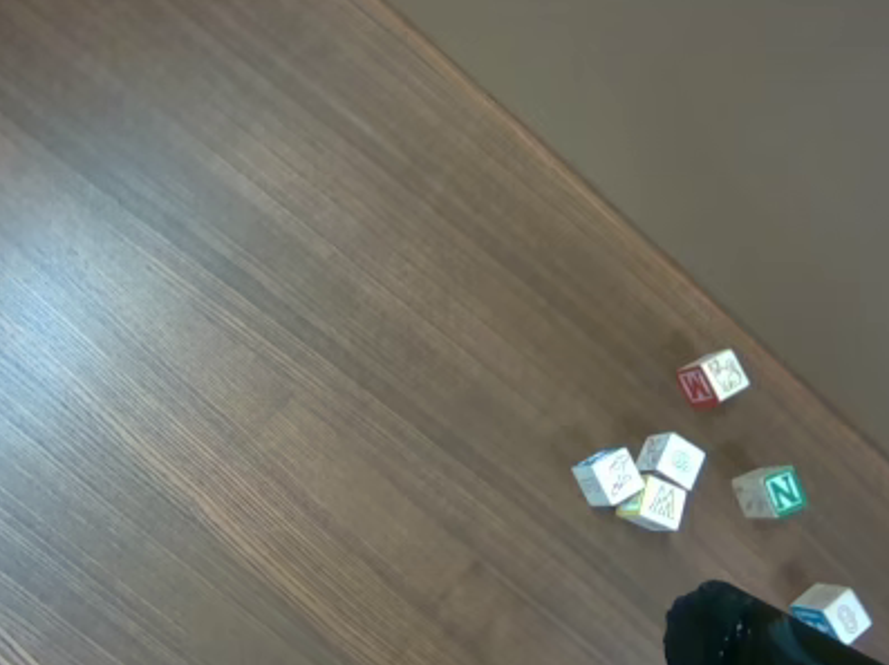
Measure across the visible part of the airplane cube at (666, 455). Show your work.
True size ≈ 4.2 cm
Opposite edges: (642, 445), (700, 470)
Size in the image = √((700 − 642)² + (470 − 445)²) = 63 px
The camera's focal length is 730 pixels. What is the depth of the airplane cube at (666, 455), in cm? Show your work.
Depth = focal length × true size / size in the image = 730 × 4.2 / 63 = 48.7 cm
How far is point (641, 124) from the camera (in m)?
0.515
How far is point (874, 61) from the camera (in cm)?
40.0
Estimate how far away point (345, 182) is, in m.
0.530
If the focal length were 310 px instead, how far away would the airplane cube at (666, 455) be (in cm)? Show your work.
Depth = focal length × true size / size in the image = 310 × 4.2 / 63 = 20.7 cm
